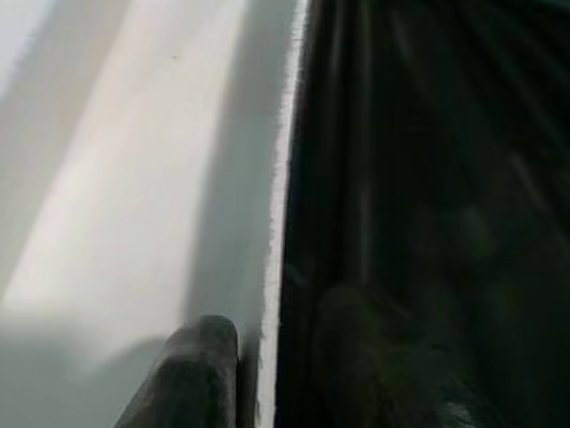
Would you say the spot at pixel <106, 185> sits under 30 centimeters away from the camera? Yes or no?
Yes.
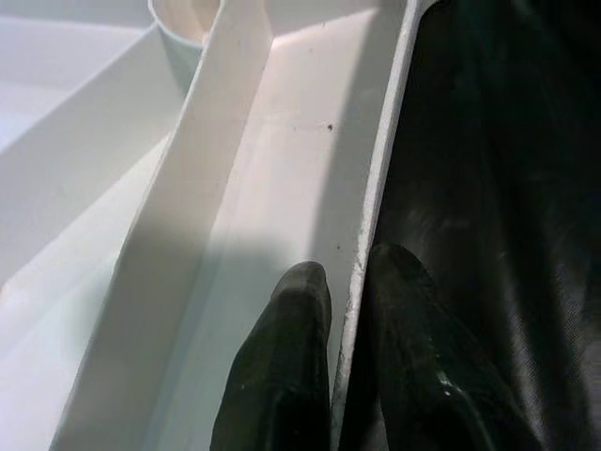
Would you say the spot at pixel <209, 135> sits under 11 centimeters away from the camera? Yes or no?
No.
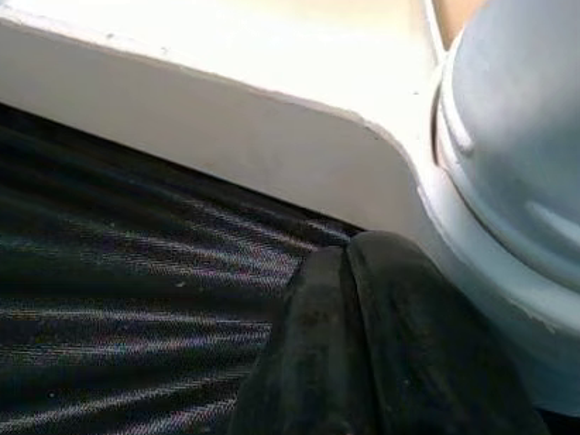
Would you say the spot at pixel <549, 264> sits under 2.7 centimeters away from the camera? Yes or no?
No.
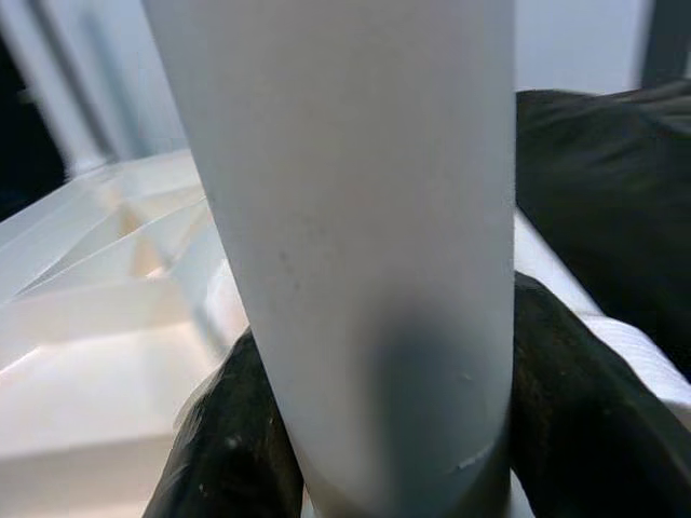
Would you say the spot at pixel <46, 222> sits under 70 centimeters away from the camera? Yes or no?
Yes.
